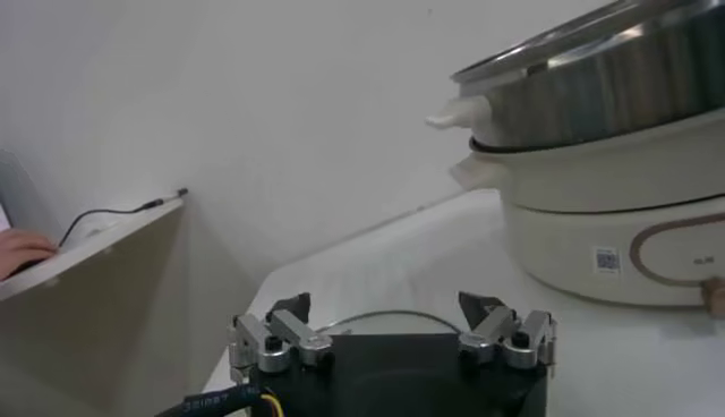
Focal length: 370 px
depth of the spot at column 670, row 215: 24.0 centimeters
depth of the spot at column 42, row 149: 71.3 centimeters
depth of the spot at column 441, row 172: 71.1 centimeters
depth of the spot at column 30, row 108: 69.1 centimeters
